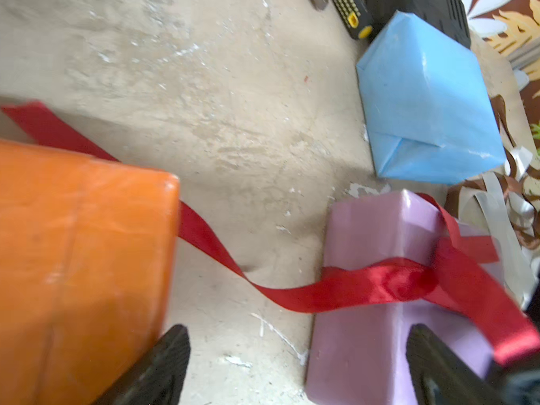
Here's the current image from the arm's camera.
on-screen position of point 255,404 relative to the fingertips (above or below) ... below
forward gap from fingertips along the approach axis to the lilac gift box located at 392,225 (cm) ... 8.4
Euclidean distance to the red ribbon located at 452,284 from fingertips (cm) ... 9.4
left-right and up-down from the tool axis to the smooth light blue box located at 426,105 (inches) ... right by 4.4; up by 1.8
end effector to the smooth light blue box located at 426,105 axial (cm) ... 18.1
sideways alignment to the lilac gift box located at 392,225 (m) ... right by 0.059
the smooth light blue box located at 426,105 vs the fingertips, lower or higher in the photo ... higher
